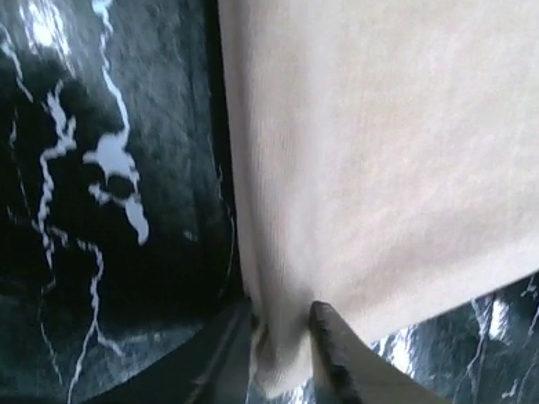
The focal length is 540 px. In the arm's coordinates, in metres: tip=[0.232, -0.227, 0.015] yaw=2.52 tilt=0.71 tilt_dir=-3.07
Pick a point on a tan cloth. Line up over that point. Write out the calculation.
Tan cloth: at (466, 90)
Where the gripper would land: (276, 316)
Gap right in the image ≈ 0.065 m
Gap up in the image ≈ 0.055 m
Image right, in the arm's axes = (cos(yaw), sin(yaw)) = (cos(2.52), sin(2.52)) = (-0.813, 0.582)
Image up, in the arm's axes = (-sin(yaw), cos(yaw)) = (-0.582, -0.813)
Move = gap right * image right + gap up * image up = 0.065 * (-0.813, 0.582) + 0.055 * (-0.582, -0.813) = (-0.085, -0.007) m
New position = tip + move = (0.232, -0.227) + (-0.085, -0.007) = (0.147, -0.234) m
Distance to move = sqrt((-0.085)^2 + (-0.007)^2) = 0.085 m
Already lined up (within 0.02 m)? 0.085 >= 0.02, so no
